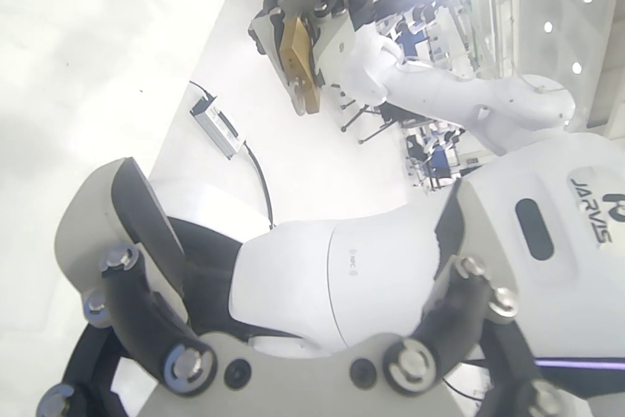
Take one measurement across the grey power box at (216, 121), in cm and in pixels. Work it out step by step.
True size ≈ 27.5 cm
Endpoints: (199, 100), (239, 149)
Size in pixels = √((239 - 199)² + (149 - 100)²) = 63 px
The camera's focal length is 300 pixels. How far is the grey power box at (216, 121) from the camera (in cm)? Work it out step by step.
Depth = focal length · true size / size in pixels = 300 · 27.5 / 63 = 131.0 cm
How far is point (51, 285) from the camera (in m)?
0.254
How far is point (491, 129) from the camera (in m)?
0.501
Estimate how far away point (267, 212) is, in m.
1.568
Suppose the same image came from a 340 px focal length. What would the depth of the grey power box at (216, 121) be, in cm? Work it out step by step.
Depth = focal length · true size / size in pixels = 340 · 27.5 / 63 = 148.4 cm
